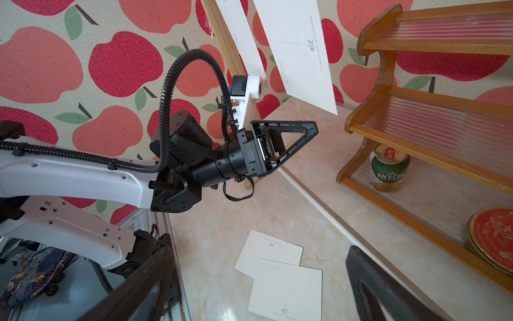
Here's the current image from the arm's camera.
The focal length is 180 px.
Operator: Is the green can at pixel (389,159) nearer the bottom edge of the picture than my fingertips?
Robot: no
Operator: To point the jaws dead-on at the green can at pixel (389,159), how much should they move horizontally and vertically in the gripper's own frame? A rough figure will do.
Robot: right: 10 inches, down: 3 inches
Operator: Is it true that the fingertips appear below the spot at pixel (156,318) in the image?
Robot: no
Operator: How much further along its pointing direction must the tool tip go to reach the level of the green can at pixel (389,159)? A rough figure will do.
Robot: approximately 9 inches
